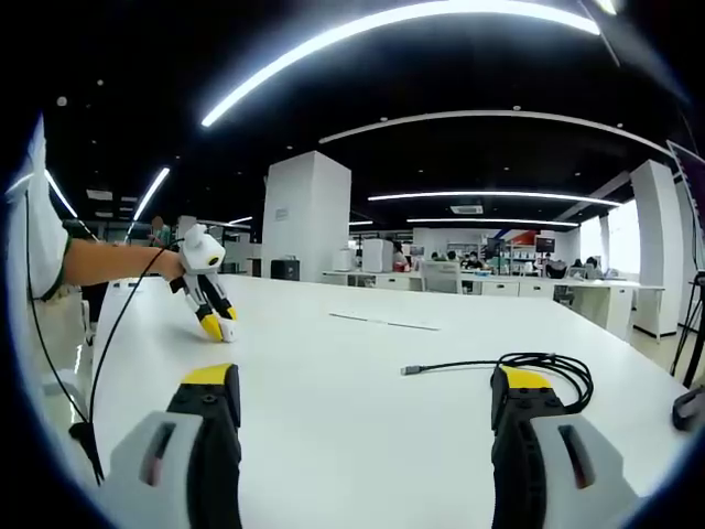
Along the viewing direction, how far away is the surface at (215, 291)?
Maybe 38 centimeters.
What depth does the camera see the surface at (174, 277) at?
Close to 32 centimeters.
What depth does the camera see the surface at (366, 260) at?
About 287 centimeters.
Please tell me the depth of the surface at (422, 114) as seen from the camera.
I'd say 235 centimeters.
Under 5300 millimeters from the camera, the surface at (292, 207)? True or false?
True.
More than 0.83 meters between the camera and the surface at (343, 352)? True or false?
False.
